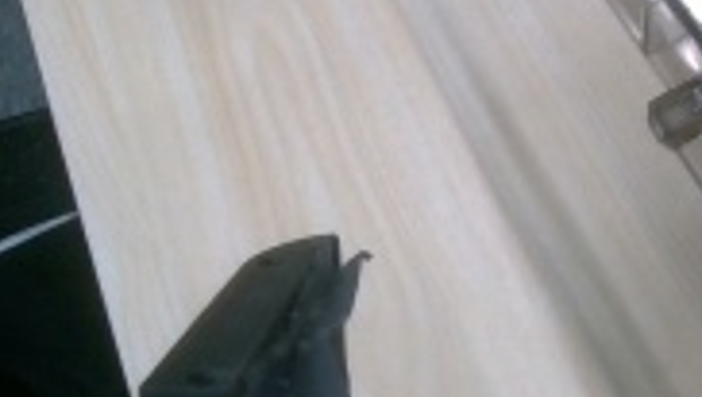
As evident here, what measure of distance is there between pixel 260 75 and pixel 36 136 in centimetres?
27.4

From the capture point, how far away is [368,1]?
0.881 ft

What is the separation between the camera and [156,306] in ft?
0.77

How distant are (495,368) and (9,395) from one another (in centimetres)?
20.6

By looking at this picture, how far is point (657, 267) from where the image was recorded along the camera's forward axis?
0.697 ft

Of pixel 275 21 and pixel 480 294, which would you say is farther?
pixel 275 21

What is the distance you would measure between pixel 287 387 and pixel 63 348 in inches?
11.50

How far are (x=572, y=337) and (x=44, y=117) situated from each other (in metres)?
0.38

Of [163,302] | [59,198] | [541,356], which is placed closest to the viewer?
[541,356]

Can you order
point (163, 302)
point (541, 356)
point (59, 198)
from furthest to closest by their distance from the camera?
point (59, 198)
point (163, 302)
point (541, 356)

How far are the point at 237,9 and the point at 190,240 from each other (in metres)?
0.08

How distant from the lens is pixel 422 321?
0.22 m

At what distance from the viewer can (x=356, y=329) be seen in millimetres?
221

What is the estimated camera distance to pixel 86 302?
36.3 centimetres

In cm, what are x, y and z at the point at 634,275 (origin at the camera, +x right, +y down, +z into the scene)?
(7.5, 2.0, 21.3)

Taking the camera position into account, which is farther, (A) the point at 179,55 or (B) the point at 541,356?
(A) the point at 179,55

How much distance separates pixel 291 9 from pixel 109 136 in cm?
6.7

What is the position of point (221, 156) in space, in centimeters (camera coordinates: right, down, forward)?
(-3.6, -1.2, 25.3)

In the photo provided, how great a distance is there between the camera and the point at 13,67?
3.644ft

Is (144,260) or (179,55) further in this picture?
(179,55)

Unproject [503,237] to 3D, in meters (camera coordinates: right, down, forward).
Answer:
(0.042, 0.010, 0.225)

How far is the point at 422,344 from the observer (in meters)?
0.22

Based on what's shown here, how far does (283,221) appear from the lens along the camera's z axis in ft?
0.79
